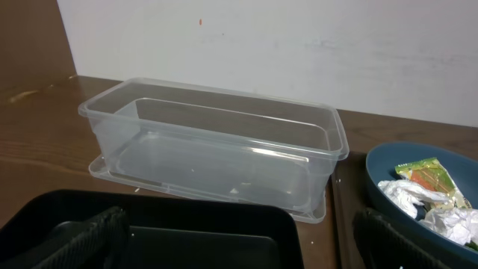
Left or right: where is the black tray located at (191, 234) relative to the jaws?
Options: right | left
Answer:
left
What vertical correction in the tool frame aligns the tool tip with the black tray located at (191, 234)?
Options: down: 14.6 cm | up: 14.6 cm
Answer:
down: 14.6 cm
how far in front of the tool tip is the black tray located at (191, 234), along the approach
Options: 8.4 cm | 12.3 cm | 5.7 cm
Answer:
12.3 cm
